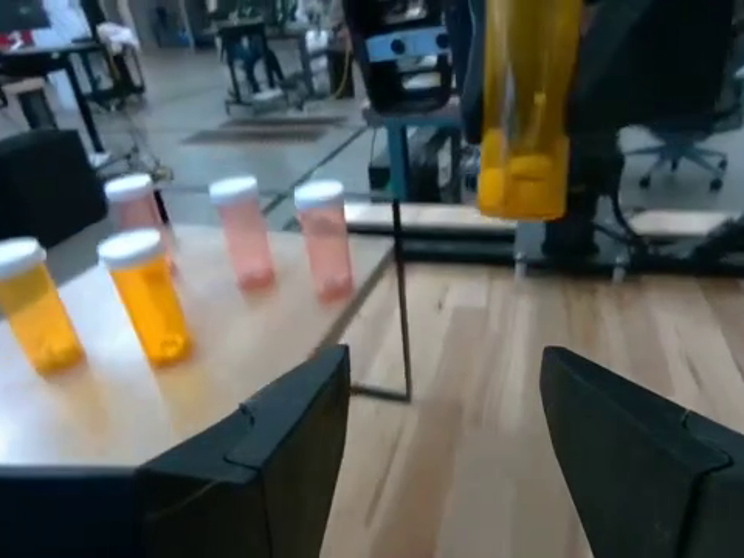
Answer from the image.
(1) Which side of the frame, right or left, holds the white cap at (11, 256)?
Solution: left
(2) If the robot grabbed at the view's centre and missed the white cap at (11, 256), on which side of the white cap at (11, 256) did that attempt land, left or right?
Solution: right
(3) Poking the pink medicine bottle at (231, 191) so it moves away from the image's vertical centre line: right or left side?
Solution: right
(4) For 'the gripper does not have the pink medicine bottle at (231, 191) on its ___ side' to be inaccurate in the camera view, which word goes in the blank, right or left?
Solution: left
